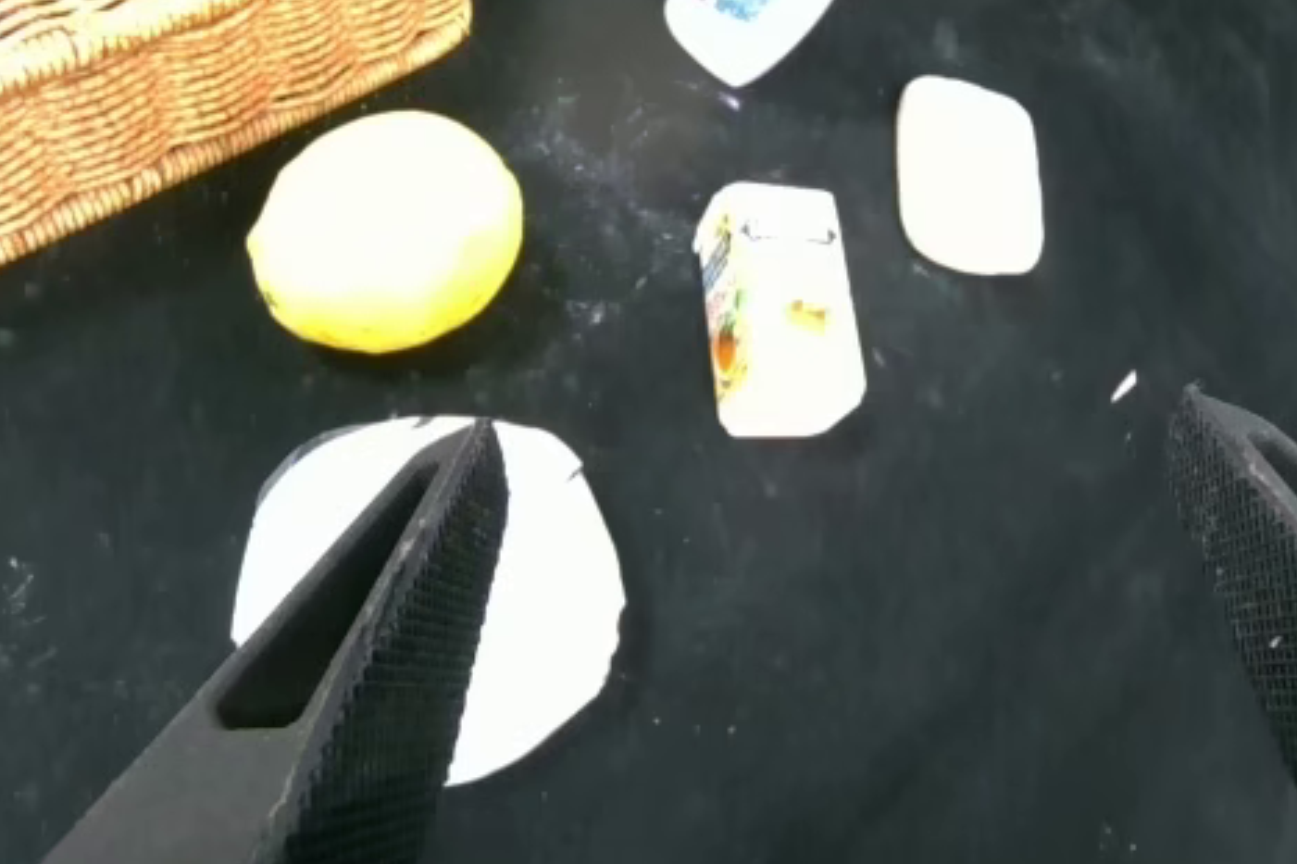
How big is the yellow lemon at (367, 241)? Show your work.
Real span ≈ 7.6 cm
Opposite edges: (265, 293), (506, 173)
Span in pixels = √((506 - 265)² + (293 - 173)²) = 269 px
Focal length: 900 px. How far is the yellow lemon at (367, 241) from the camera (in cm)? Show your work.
Depth = focal length × real span / span in pixels = 900 × 7.6 / 269 = 25.4 cm
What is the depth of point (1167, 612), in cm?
36.4
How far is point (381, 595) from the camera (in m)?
0.082
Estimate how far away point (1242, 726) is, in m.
0.360
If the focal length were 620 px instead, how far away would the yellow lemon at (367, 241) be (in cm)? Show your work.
Depth = focal length × real span / span in pixels = 620 × 7.6 / 269 = 17.5 cm
